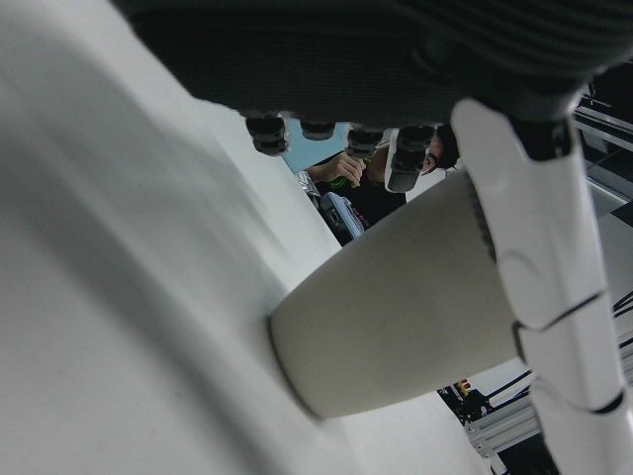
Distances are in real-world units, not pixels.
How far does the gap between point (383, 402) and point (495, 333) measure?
0.172 feet

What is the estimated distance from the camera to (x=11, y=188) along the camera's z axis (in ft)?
0.321

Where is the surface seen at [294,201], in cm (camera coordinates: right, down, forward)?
(-2.3, -3.3, 44.2)

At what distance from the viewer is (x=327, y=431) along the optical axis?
19.3 cm

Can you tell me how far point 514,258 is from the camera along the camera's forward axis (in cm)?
8.0

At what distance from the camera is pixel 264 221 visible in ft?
0.949

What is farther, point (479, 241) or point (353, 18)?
point (479, 241)

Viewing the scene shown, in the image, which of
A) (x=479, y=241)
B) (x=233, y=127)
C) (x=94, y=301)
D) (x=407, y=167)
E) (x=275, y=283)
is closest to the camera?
(x=94, y=301)

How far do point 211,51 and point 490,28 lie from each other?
1.84 inches

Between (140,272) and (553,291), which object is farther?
(140,272)

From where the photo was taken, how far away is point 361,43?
77mm

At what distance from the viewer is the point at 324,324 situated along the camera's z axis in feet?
0.574

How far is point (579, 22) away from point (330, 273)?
0.135 meters

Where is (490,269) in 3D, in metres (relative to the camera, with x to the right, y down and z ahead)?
(0.058, 0.011, 0.154)

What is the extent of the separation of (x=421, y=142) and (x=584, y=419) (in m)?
0.113

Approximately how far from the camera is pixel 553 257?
76 millimetres

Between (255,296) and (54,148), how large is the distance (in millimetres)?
103

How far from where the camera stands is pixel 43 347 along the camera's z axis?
84 millimetres

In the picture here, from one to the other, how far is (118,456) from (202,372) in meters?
0.043

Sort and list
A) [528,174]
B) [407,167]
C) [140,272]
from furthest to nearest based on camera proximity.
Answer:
[407,167] → [140,272] → [528,174]

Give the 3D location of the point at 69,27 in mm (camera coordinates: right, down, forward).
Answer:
(-93, -78, 171)

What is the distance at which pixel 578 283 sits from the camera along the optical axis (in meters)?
0.077
